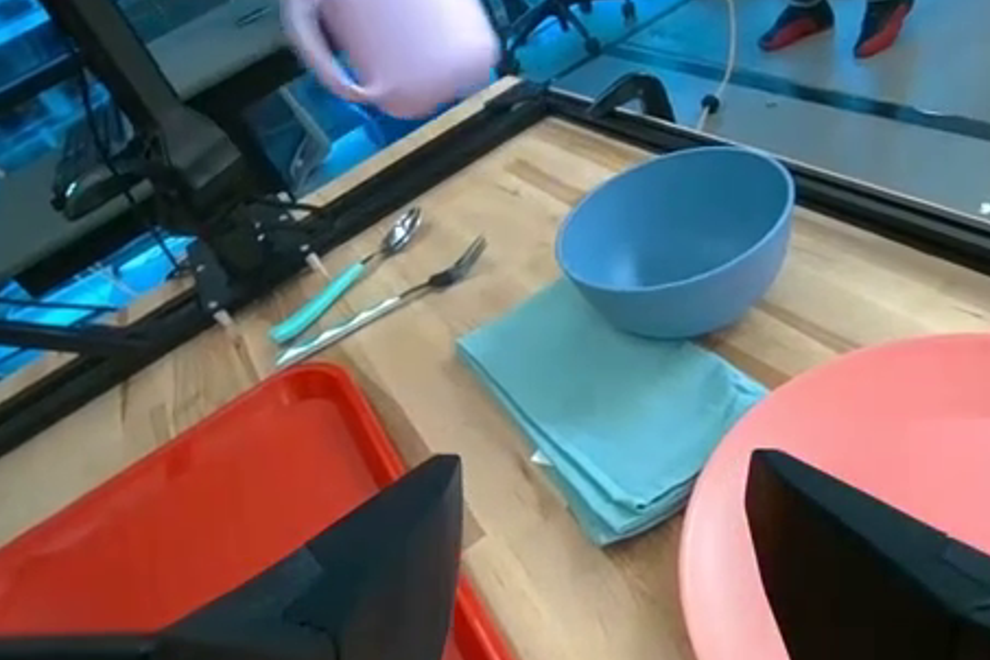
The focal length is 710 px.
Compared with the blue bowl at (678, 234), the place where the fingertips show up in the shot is lower.
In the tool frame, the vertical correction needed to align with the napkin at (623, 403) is 117 millimetres down.
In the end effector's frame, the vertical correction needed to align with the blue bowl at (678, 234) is 38 millimetres down.
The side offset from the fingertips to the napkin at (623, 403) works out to 41 millimetres right.
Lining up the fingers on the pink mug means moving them 71 millimetres left and 69 millimetres up.
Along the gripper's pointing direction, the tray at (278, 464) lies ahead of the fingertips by 353 millimetres.
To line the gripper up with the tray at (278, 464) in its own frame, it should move 198 millimetres left and 194 millimetres down.
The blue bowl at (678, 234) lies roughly 416 millimetres from the fingertips.
